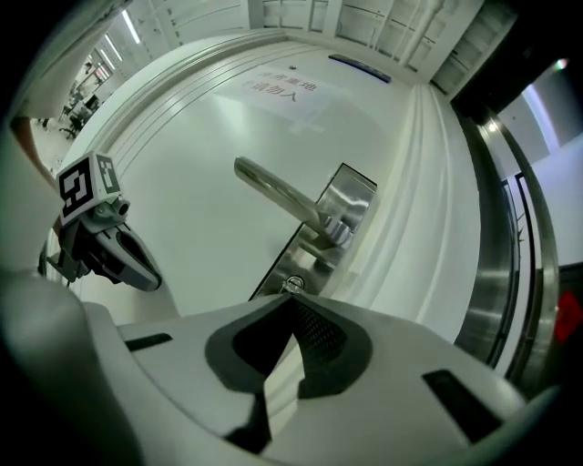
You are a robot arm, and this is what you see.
| greater camera distance (the surface at [201, 181], the key near [291, 283]) | surface at [201, 181] |
| camera depth of the surface at [285, 219] (inches) | 7.0 |
| range to the surface at [410, 207] (inches) | 6.2 |
| camera-to-surface at [299, 288] distance (inches) | 6.0 |
| camera depth of the surface at [281, 170] (inches) | 7.6 |
| estimated depth of the surface at [330, 124] (inches) | 8.7 |
| the surface at [320, 179] distance from lens (inches) | 7.6 |
